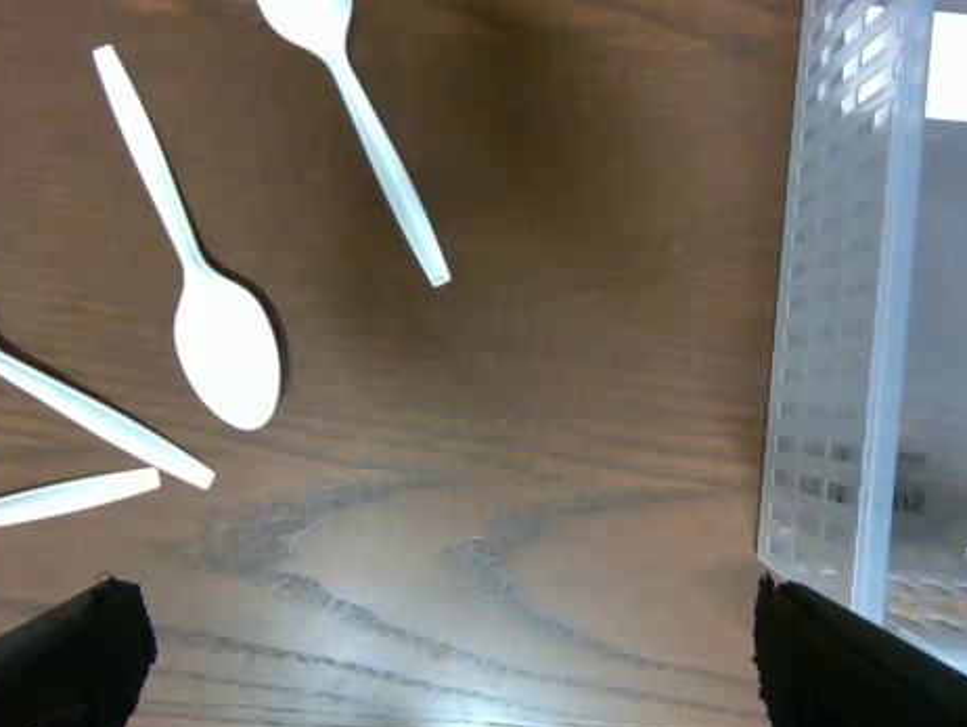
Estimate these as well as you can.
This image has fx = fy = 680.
For the next grasp on the white plastic spoon seen at <222, 327>, shift left or shift right?
Answer:
left
Moving forward 10 cm along where it's aimed, does the hand stay short of the white plastic spoon seen at <222, 327>?
Answer:
yes
What's the sideways correction so the jaws line up with the white handle seen at <70, 401>? (in cm)
Answer:
15.3 cm to the left
camera to the white handle seen at <70, 401> distance pls
(in cm)
Answer:
approx. 27.4 cm
